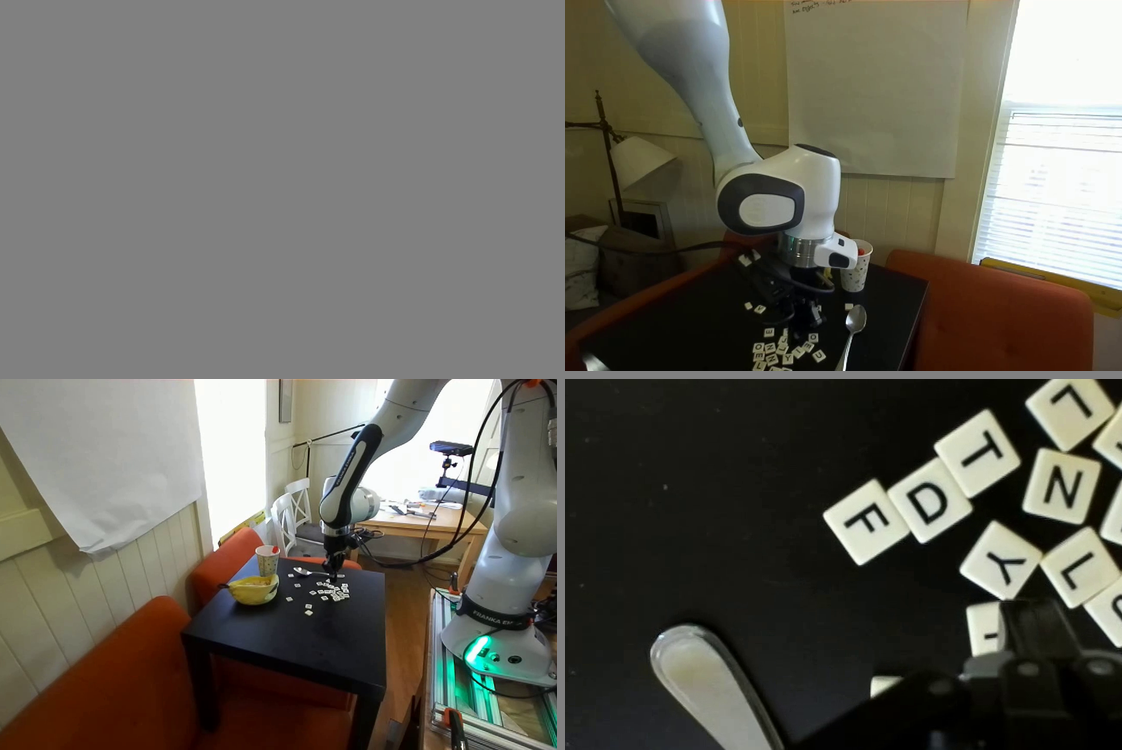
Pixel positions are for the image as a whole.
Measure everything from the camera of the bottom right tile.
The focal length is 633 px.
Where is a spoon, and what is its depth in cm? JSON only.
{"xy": [711, 695], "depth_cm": 19.7}
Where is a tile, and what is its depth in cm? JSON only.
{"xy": [980, 628], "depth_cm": 19.5}
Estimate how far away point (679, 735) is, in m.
0.201
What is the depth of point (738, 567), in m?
0.188
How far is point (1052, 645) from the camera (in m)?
0.140
